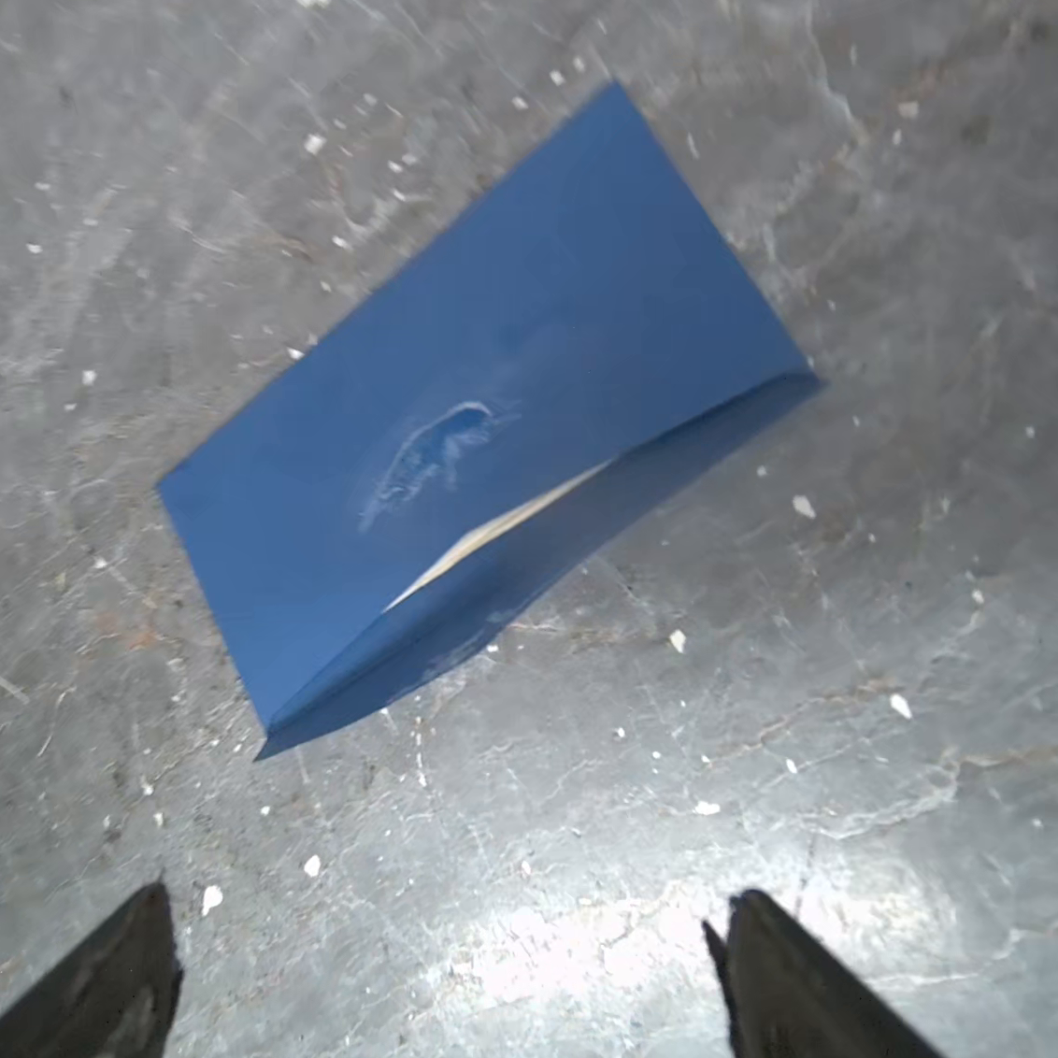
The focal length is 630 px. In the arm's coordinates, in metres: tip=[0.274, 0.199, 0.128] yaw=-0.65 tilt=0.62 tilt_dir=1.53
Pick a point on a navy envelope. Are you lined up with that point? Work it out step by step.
Navy envelope: at (576, 351)
Where the gripper would land if lowered vertically: (583, 735)
Gap right in the image ≈ -0.001 m
Gap up in the image ≈ 0.116 m
Image right, in the arm's axes = (cos(yaw), sin(yaw)) = (cos(-0.65), sin(-0.65)) = (0.796, -0.605)
Image up, in the arm's axes = (-sin(yaw), cos(yaw)) = (0.605, 0.796)
Move = gap right · image right + gap up · image up = -0.001 · (0.796, -0.605) + 0.116 · (0.605, 0.796) = (0.069, 0.093) m
Target = tip + move = (0.274, 0.199) + (0.069, 0.093) = (0.343, 0.292) m
Distance to move = √(0.069² + 0.093²) = 0.116 m
Lined up (within 0.02 m)? 0.116 ≥ 0.02, so no
